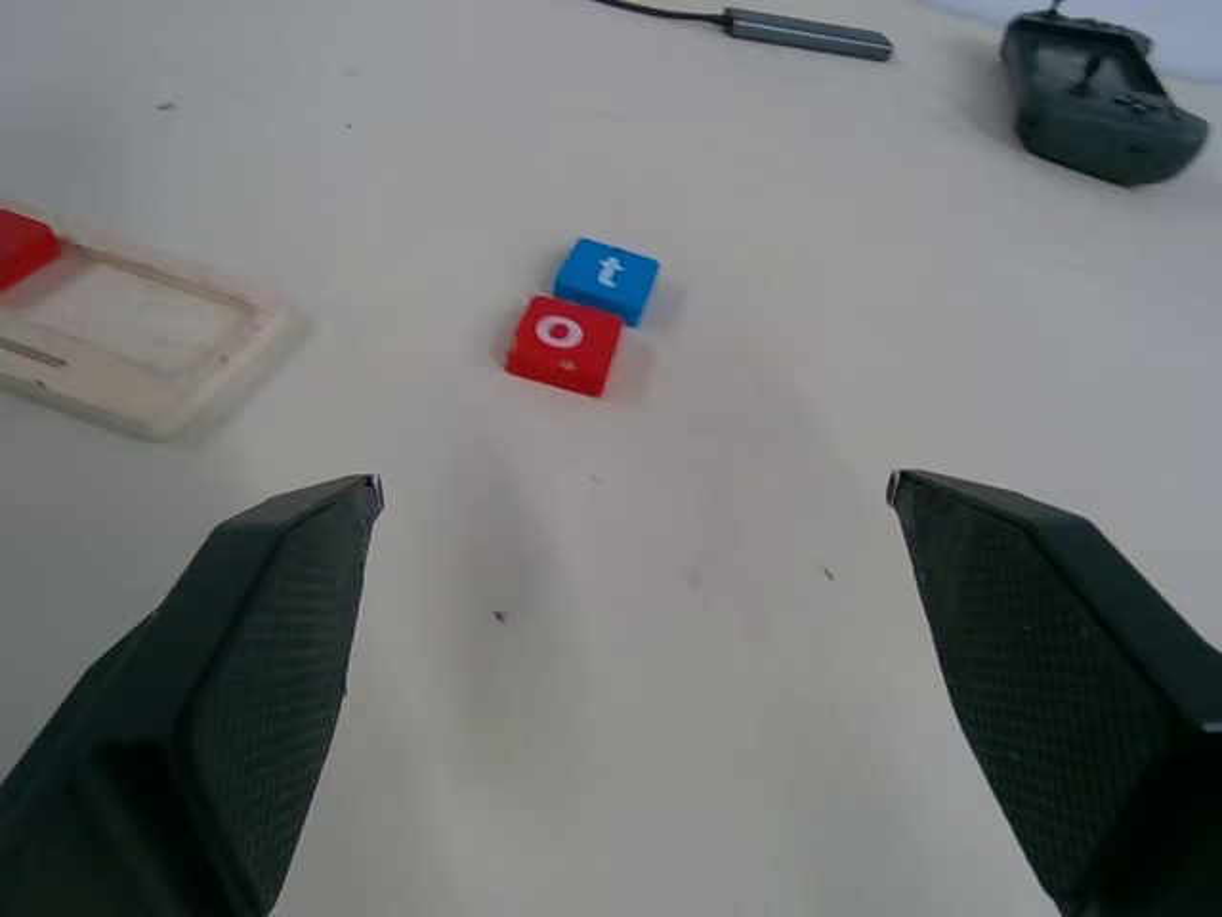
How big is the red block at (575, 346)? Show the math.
Physical size ~ 3.0 cm
Endpoints: (517, 330), (611, 357)
Apparent size = sqrt((611 - 517)**2 + (357 - 330)**2) = 98 px
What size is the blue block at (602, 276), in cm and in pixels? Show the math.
Physical size ~ 3.0 cm
Endpoints: (566, 262), (647, 295)
Apparent size = sqrt((647 - 566)**2 + (295 - 262)**2) = 87 px
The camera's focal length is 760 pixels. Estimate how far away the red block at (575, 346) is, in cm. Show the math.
Depth = focal length * physical size / apparent size = 760 * 3.0 / 98 = 23.3 cm
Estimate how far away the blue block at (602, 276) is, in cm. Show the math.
Depth = focal length * physical size / apparent size = 760 * 3.0 / 87 = 26.2 cm
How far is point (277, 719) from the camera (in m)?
0.069
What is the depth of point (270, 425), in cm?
21.3
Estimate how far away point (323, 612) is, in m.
0.082
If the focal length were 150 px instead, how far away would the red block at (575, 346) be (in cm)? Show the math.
Depth = focal length * physical size / apparent size = 150 * 3.0 / 98 = 4.6 cm
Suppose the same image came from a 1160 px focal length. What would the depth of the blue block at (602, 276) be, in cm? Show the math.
Depth = focal length * physical size / apparent size = 1160 * 3.0 / 87 = 40.0 cm
